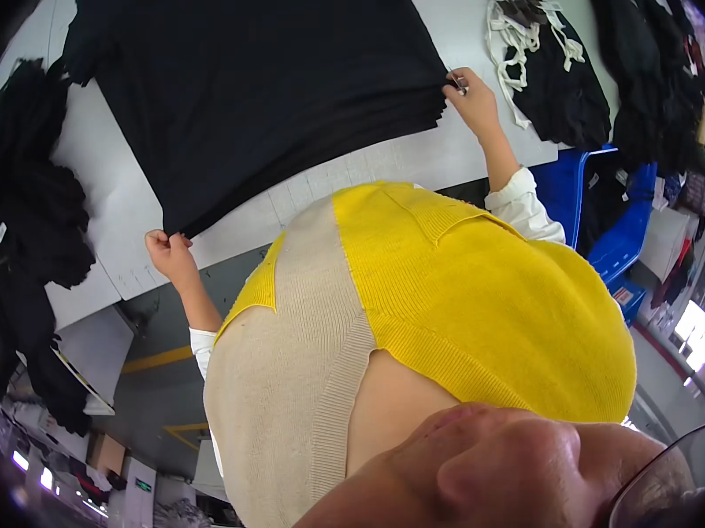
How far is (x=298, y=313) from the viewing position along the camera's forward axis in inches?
8.26

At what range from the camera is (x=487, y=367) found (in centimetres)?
15.0

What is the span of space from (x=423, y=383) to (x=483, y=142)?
0.357 m

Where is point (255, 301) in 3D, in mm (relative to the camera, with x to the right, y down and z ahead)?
(-84, 33, 224)

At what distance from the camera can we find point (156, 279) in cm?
50.6

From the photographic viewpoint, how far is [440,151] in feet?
1.578

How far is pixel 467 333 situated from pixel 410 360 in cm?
4.3

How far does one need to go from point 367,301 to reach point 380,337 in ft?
0.107

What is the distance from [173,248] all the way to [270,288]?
223mm

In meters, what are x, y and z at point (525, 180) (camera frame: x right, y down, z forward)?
(0.259, -0.125, 0.331)

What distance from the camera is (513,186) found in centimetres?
33.0

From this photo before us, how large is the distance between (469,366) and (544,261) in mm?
104

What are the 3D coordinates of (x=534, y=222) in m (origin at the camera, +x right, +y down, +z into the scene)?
(0.259, -0.058, 0.319)

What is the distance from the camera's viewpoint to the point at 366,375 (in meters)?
0.166

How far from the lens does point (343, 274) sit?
0.718 ft

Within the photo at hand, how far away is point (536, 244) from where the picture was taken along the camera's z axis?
7.42 inches

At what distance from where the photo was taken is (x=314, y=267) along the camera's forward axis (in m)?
0.231

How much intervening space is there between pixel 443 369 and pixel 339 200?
0.725 ft
